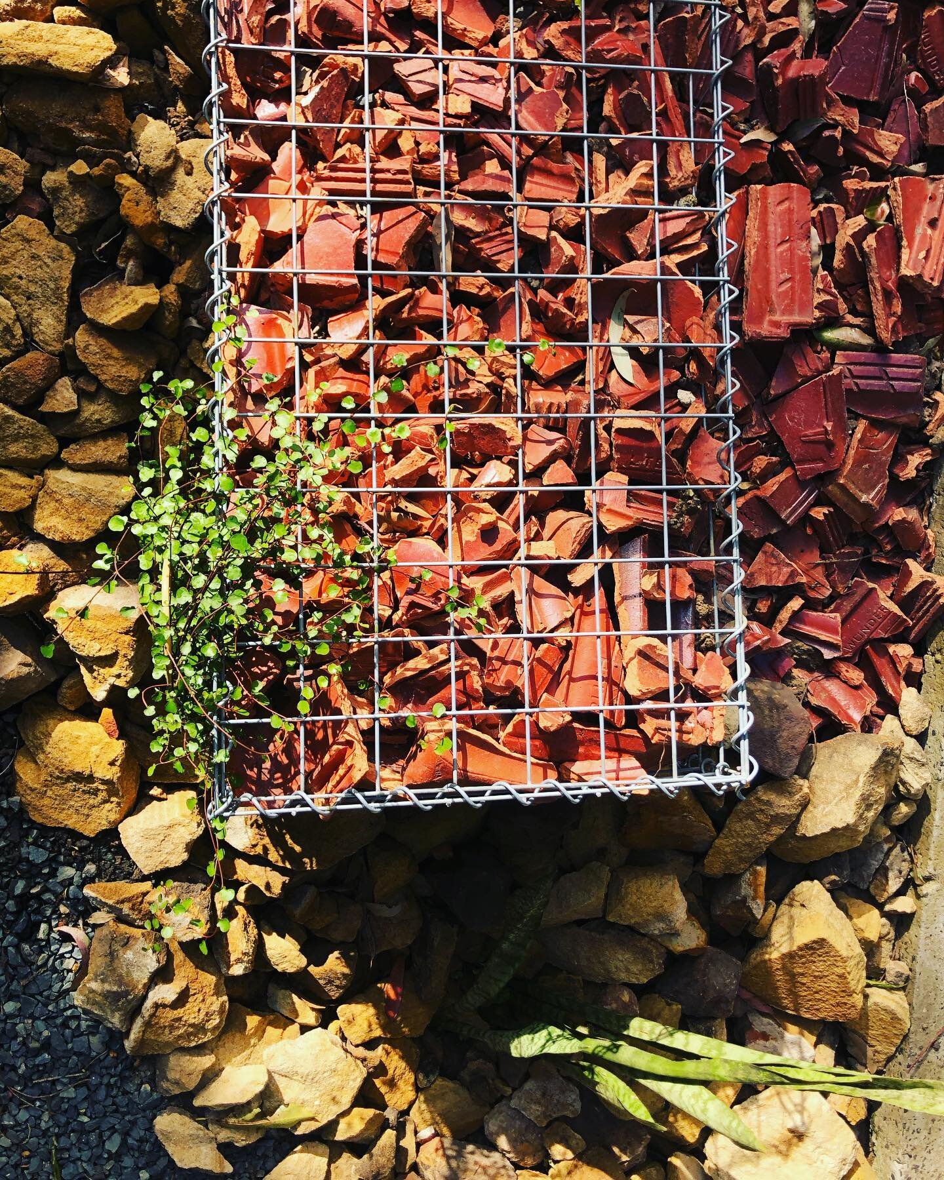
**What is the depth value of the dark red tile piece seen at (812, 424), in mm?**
Somewhere near 1469 mm.

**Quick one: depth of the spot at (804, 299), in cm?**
Close to 143 cm.

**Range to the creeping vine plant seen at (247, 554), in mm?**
1191 mm or so.

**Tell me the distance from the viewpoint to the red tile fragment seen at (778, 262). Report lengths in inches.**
It's about 56 in away.

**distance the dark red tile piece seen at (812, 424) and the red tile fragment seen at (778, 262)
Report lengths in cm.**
Just about 18 cm.

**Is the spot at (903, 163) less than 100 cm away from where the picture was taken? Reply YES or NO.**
NO.

